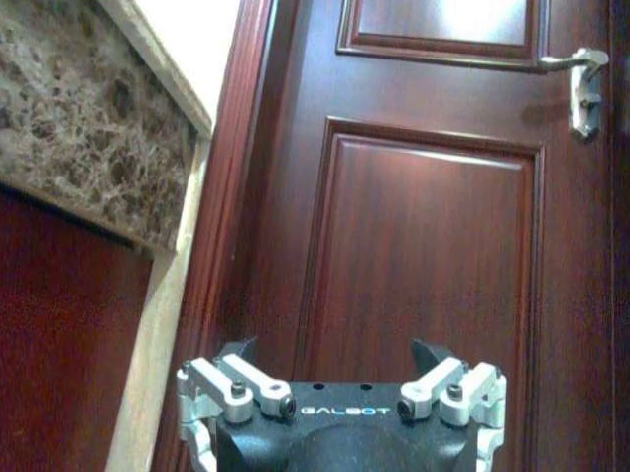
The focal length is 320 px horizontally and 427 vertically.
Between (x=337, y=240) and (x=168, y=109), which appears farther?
(x=337, y=240)

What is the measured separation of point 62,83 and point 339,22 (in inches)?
22.97

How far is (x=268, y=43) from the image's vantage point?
653 millimetres

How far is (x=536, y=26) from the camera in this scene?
2.282ft

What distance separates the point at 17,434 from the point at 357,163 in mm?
618

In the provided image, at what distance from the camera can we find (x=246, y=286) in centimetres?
65.1

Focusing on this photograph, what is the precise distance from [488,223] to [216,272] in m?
0.525

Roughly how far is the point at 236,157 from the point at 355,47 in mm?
352

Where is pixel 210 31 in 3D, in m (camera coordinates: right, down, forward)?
(-0.198, -0.293, 0.620)

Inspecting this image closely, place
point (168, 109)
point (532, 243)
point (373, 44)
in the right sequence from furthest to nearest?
point (373, 44) > point (532, 243) > point (168, 109)

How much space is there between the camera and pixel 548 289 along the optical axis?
0.596 meters

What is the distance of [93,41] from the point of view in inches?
15.27

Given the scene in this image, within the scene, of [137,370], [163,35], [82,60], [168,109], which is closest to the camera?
[82,60]

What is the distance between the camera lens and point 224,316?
0.585 m

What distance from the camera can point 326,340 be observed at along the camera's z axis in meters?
0.633

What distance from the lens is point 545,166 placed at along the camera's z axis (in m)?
0.638

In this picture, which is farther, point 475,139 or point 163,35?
point 475,139

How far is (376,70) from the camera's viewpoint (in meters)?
0.726

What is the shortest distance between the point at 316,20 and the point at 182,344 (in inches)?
24.10

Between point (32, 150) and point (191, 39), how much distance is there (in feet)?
0.929

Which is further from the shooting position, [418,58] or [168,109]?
[418,58]

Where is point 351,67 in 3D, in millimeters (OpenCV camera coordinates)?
(85, -287, 735)

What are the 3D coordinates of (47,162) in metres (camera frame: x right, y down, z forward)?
(-0.287, -0.059, 0.349)
